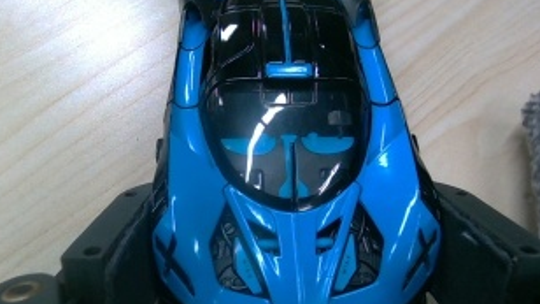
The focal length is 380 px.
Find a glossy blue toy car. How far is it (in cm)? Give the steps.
Location: (297, 215)
Edges: (156, 172), (425, 172)
Apparent span = 425 - 156 = 269 px
Actual span ≈ 5.8 cm
Depth = focal length · actual span / apparent span = 380 · 5.8 / 269 = 8.2 cm
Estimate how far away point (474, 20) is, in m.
0.16
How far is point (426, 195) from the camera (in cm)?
8.0
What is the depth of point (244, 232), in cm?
7.7
